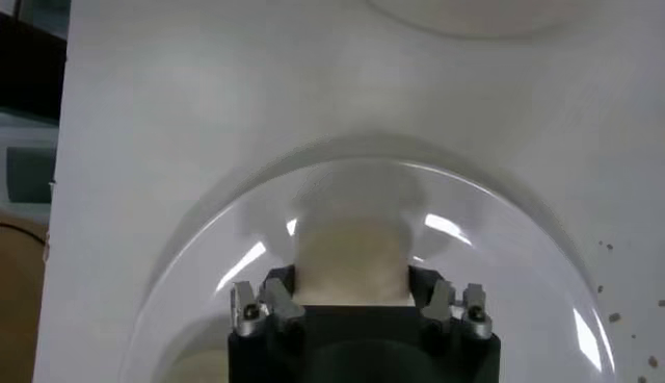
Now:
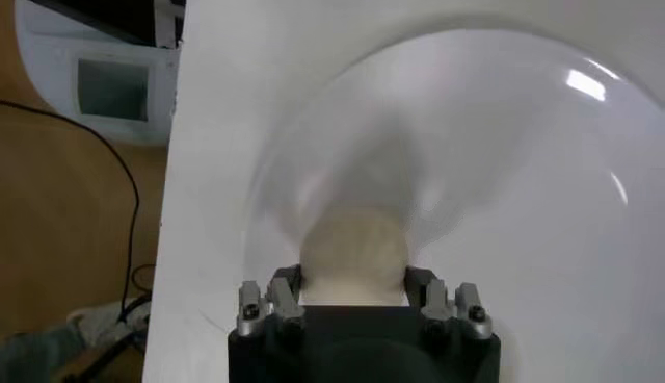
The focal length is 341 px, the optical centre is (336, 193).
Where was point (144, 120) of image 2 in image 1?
hidden
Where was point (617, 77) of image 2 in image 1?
[489, 194]
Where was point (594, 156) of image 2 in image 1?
[486, 265]
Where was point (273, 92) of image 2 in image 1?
[156, 225]
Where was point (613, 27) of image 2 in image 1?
[487, 135]
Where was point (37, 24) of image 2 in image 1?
out of view
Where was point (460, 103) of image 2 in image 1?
[347, 224]
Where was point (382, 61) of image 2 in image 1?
[259, 194]
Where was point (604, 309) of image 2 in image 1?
out of view
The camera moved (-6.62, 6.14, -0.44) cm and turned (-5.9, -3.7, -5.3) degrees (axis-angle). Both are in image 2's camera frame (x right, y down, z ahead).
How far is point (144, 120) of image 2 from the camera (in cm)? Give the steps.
Match in image 1: hidden, so can't triangulate
Depth: about 78.7 cm
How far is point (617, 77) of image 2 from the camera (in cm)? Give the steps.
Match in image 1: (489, 194)
Lens distortion: small
Without the rotation = (489, 194) rotated by (5.9, 3.7, 5.3) degrees = (518, 174)
Disparity in x = 518 - 617 = -99 px
Pixels from centre = 518 - 336 = 182 px
Depth = (focal length * move right - pixels from centre * move ahead) / disparity = (341 * (-6.62) - 182 * (-0.44)) / (-99) = (-2257.42 - (-80.08)) / (-99) = -2177.34 / (-99) = 22.0 cm
